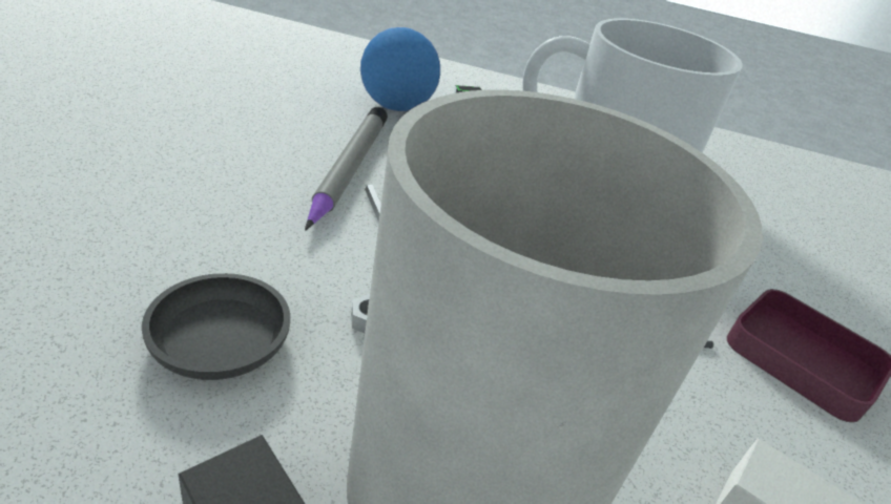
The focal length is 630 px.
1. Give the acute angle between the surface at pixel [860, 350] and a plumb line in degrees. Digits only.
0
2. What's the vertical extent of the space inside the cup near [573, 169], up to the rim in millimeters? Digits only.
126
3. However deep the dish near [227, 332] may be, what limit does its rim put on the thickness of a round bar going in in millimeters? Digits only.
51
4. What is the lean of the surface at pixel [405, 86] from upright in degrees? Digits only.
0
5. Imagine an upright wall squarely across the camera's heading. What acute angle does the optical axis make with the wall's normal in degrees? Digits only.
37
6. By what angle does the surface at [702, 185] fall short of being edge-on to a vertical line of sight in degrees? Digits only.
0
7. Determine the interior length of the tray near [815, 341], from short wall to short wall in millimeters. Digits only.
62
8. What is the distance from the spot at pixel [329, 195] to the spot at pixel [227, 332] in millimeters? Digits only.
102
